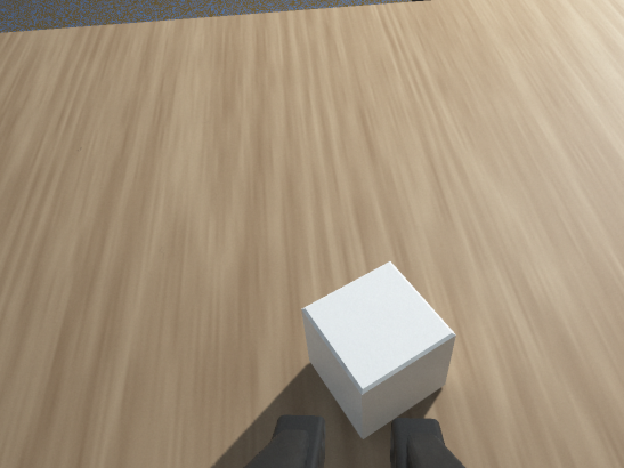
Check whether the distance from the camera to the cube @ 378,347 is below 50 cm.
Yes.

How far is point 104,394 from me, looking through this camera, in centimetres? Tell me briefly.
23.5 cm, roughly.

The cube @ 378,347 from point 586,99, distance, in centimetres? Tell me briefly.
Roughly 24.5 cm in a straight line.

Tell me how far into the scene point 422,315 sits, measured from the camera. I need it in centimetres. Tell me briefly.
About 20.0 cm from the camera.

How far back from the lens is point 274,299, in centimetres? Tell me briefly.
Depth: 25.8 cm.

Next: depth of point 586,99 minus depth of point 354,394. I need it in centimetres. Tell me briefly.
14.8 cm behind.

